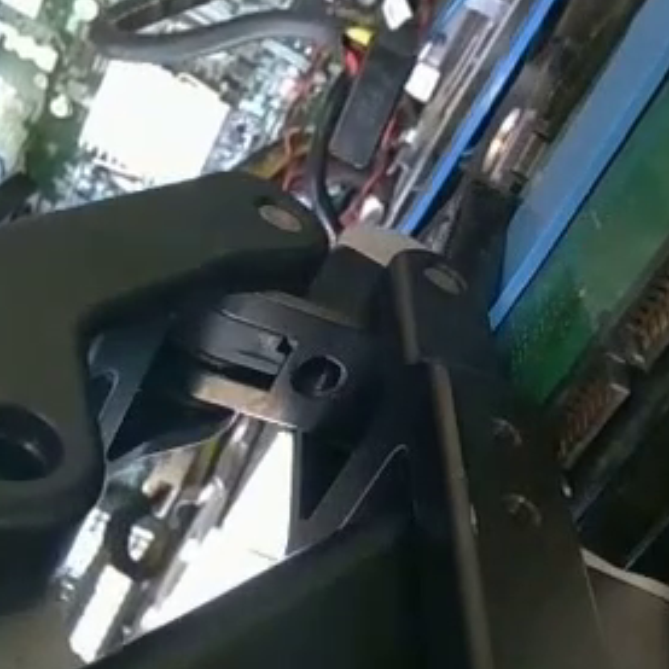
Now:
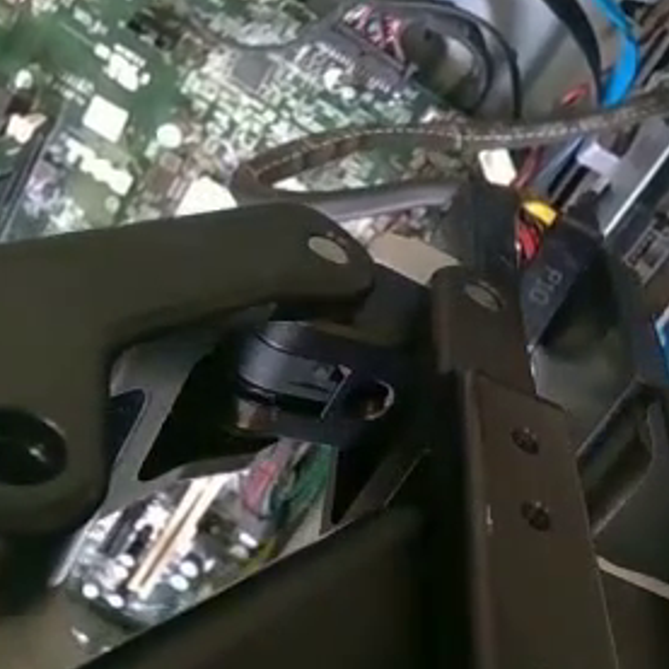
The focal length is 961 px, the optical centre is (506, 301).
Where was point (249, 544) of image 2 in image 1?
hidden
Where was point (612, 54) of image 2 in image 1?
out of view
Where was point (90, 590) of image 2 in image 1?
hidden
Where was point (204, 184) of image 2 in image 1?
[125, 55]
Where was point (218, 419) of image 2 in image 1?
on the gripper
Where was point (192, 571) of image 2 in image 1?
hidden
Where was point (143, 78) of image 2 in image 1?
out of view
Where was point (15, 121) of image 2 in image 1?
out of view
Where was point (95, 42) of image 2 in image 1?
out of view
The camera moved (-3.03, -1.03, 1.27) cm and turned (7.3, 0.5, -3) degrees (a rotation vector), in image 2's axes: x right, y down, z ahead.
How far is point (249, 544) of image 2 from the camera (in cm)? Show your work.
Match in image 1: hidden, so can't triangulate
Depth: about 40.2 cm
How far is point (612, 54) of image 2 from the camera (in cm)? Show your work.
Match in image 1: out of view, so can't triangulate
Depth: about 24.0 cm
